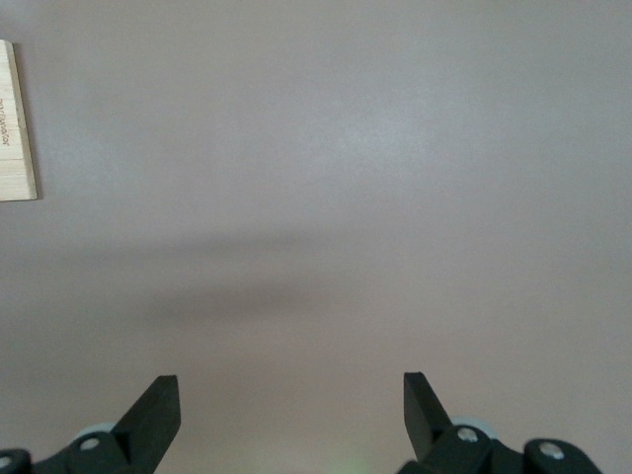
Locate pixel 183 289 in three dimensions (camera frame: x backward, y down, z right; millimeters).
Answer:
(-642, 86, -228)

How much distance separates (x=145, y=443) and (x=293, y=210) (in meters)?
0.513

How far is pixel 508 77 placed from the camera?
58.8 cm

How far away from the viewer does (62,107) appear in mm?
595

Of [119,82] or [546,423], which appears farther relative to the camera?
[546,423]

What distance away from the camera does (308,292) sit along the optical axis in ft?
2.111

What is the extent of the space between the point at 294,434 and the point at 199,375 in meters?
0.200

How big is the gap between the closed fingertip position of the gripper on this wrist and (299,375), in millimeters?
535

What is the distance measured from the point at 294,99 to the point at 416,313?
40.4 cm

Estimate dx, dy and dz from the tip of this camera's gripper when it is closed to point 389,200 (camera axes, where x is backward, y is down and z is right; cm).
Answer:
(-45.5, -12.1, 12.6)

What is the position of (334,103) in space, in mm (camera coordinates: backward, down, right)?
(-595, -211, 25)

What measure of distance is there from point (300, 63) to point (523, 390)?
671mm

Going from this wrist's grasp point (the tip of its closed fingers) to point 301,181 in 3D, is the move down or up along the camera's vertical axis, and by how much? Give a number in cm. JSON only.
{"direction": "up", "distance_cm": 15.2}

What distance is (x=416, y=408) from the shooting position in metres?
0.130

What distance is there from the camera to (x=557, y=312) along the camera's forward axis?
2.127 ft

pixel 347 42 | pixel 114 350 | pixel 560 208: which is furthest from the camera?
pixel 114 350

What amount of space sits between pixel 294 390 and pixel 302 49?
0.564 m

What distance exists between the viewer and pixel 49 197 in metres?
0.617

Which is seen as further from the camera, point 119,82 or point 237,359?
point 237,359

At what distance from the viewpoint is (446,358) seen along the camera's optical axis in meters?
0.662

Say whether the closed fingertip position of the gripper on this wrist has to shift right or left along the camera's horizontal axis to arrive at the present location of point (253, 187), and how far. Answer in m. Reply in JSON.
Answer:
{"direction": "left", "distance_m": 0.094}

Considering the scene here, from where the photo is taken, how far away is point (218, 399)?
2.212 feet

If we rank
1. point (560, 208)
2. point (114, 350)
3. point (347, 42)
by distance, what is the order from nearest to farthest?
point (347, 42)
point (560, 208)
point (114, 350)

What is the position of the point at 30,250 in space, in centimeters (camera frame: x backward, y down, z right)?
(-63.1, 2.0, -48.1)

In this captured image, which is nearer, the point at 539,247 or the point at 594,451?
the point at 539,247

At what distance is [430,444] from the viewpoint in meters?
0.117

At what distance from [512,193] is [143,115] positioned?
60.1cm
